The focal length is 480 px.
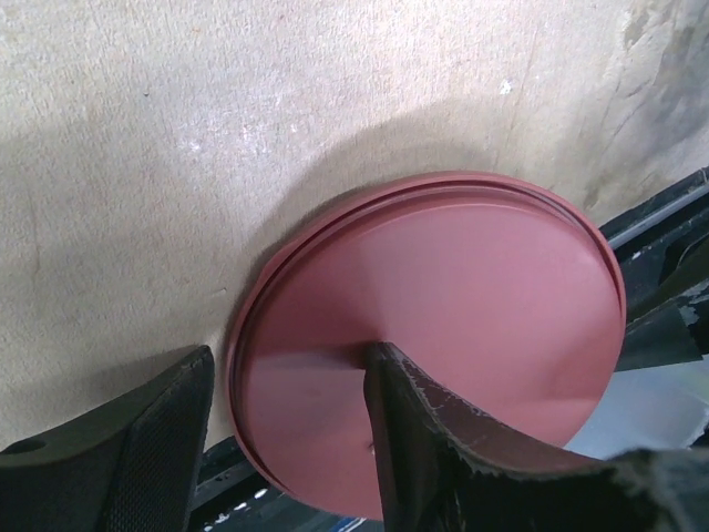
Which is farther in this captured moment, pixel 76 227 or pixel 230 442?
pixel 230 442

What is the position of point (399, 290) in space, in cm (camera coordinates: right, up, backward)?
(1.3, -0.7, -14.6)

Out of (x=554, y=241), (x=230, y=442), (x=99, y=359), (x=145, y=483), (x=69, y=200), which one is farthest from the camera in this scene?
(x=230, y=442)

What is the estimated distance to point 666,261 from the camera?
35.6cm

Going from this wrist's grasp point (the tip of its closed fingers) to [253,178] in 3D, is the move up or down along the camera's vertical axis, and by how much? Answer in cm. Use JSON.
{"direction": "up", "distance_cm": 4.9}

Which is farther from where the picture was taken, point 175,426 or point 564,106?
point 564,106

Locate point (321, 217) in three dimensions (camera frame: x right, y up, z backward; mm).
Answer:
(-11, 15, -149)

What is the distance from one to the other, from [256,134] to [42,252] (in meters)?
0.06

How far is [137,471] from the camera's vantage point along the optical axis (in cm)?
7.3

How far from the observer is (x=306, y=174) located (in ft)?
0.47

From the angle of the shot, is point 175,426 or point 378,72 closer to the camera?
point 175,426

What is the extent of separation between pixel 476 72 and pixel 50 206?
0.455ft

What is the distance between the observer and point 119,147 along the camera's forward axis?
107mm

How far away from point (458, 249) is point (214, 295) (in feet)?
0.24

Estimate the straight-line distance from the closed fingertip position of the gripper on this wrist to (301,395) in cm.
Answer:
2.0

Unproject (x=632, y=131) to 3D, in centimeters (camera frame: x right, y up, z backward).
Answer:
(14.0, 6.8, -25.2)

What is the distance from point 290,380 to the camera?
0.15m

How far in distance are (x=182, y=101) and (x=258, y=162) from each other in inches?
1.06

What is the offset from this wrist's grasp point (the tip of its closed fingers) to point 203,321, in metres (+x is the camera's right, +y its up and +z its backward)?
(-0.029, 0.007, 0.003)

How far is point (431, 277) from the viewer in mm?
147

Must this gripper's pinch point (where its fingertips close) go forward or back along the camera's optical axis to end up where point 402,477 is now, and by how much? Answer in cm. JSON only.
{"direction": "back", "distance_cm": 4.6}

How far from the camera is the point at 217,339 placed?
0.15 metres

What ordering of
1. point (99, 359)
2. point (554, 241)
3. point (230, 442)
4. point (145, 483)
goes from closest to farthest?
point (145, 483)
point (99, 359)
point (554, 241)
point (230, 442)

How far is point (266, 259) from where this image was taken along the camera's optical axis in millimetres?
149

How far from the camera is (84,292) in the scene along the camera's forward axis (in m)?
0.12

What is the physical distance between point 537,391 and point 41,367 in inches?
6.43

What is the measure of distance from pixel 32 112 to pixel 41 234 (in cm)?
2.8
